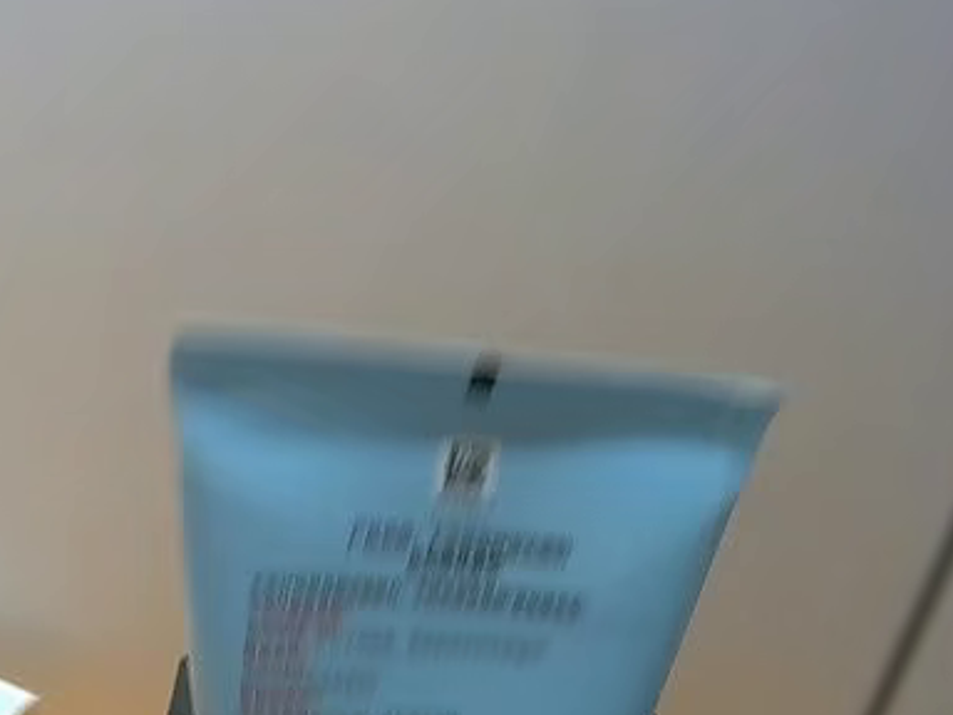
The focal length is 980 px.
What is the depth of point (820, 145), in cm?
25.5
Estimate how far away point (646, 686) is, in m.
0.134
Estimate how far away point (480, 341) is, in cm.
30.1
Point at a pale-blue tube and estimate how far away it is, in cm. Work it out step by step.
Pixel: (450, 547)
Edges: (192, 620), (686, 620)
Apparent size = 686 - 192 = 494 px
Real size: about 6.7 cm
Depth = focal length * real size / apparent size = 980 * 6.7 / 494 = 13.3 cm
